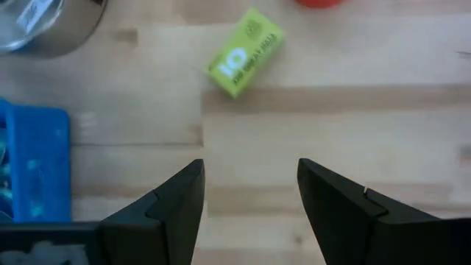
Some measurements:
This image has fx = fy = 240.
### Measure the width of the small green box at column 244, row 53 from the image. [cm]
2.8 centimeters

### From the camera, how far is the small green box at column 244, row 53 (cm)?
16.0 centimeters

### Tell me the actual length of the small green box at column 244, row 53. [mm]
54 millimeters

